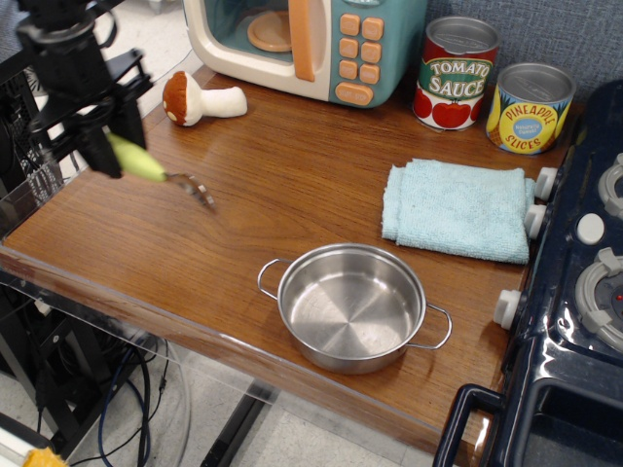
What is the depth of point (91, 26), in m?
0.364
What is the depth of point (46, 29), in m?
0.359
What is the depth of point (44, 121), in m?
0.378
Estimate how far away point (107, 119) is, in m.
0.419
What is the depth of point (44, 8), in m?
0.349
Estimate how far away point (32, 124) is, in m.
0.377
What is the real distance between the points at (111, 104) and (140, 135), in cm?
3.3
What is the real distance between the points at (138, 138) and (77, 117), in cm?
5.2
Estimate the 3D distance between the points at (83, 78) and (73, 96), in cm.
1.9
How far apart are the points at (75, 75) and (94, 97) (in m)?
0.021
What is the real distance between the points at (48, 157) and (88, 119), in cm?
3.8
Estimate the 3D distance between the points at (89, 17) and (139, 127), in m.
0.088
